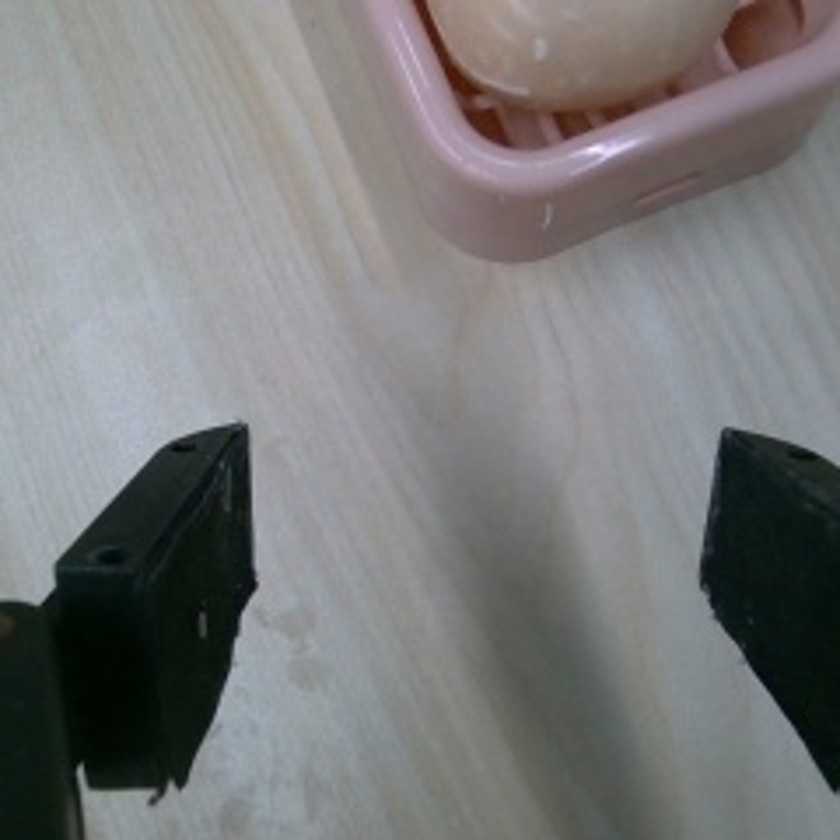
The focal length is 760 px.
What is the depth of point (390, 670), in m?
0.153
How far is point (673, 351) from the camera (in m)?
0.155
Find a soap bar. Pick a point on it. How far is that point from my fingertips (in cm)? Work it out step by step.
Where the fingertips would meet: pixel (465, 463), depth: about 11.2 cm
Soap bar: pixel (558, 54), depth: about 12.4 cm
Forward = object depth - fingertip depth = 12.4 - 11.2 = 1.2 cm
Right of the fingertips: about 1.6 cm
Down from the fingertips: about -6.6 cm
Straight-line distance = sqrt(forward^2 + right^2 + down^2) = sqrt(1.2^2 + 1.6^2 + (-6.6)^2) = 6.9 cm
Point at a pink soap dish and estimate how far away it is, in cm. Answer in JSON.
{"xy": [533, 180], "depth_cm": 12.8}
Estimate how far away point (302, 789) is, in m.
0.152
